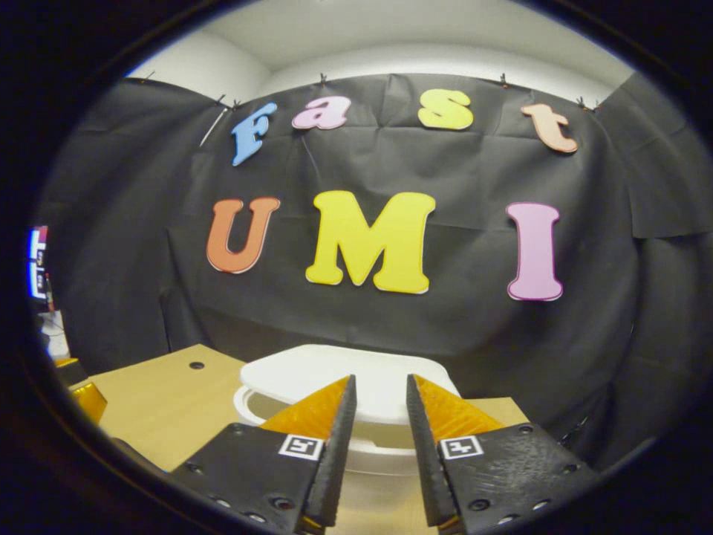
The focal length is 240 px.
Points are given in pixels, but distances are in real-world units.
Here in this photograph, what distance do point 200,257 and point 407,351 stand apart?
33.23 inches

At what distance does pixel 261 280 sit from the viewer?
72.2cm

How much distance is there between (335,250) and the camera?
2.213 feet

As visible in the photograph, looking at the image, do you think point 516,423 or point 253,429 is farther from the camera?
point 516,423

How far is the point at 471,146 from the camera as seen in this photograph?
596 mm

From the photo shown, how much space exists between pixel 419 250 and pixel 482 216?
212 mm

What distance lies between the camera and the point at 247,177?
803mm

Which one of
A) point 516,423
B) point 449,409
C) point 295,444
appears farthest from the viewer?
point 516,423

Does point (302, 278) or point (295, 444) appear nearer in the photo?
point (295, 444)

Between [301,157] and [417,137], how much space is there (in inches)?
16.16

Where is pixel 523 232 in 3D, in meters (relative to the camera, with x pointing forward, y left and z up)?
(0.512, -0.443, 0.114)

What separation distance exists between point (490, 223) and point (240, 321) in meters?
0.856

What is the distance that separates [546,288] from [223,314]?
102.2 centimetres

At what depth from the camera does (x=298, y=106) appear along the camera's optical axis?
2.604 feet

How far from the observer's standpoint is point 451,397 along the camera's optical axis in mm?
104

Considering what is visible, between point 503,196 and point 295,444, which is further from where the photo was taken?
point 503,196

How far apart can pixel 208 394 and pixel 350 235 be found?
675 mm

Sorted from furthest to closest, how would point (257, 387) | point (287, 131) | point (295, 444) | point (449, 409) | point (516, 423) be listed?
point (287, 131) > point (516, 423) > point (257, 387) > point (449, 409) > point (295, 444)

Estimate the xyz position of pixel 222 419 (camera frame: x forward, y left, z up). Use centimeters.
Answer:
(38.0, 34.3, -40.3)

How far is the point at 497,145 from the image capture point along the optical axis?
564 mm

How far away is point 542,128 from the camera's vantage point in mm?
474

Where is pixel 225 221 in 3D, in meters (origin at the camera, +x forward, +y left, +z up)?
(0.793, 0.510, 0.200)

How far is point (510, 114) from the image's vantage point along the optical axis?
53.5cm
